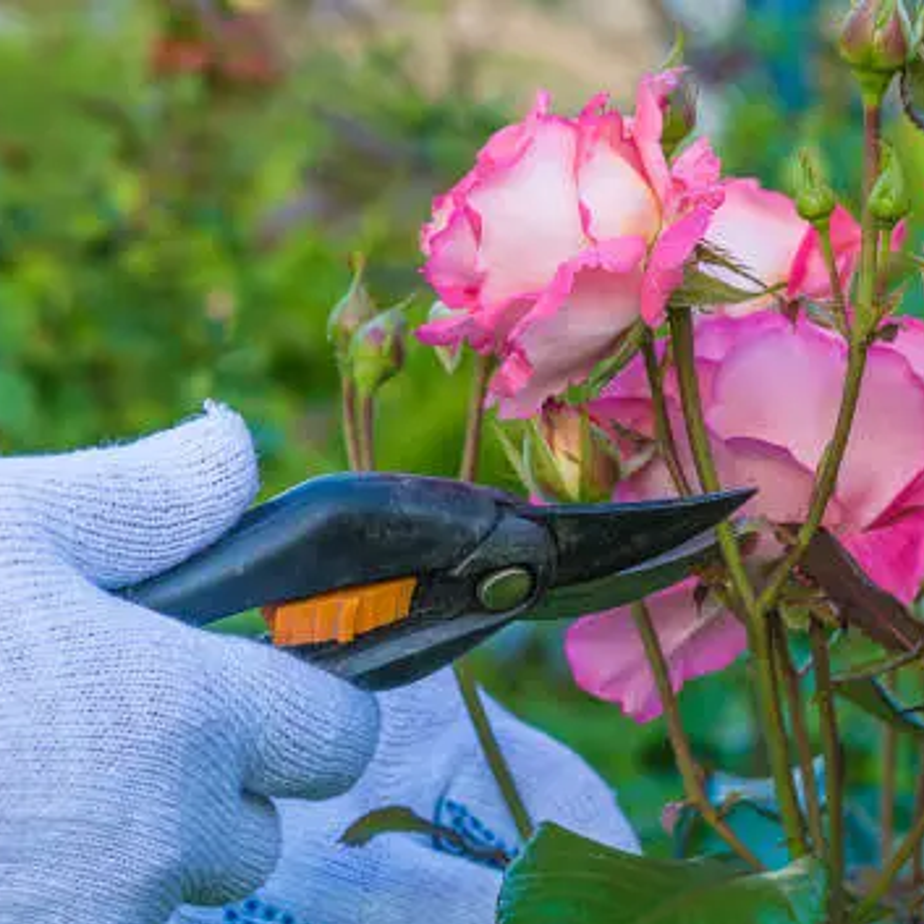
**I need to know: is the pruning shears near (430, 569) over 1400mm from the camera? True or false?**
False

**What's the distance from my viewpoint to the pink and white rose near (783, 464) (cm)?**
About 63.6cm

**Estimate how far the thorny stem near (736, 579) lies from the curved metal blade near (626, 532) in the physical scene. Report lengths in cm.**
About 2.6cm

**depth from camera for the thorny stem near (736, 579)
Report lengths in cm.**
About 63.0cm

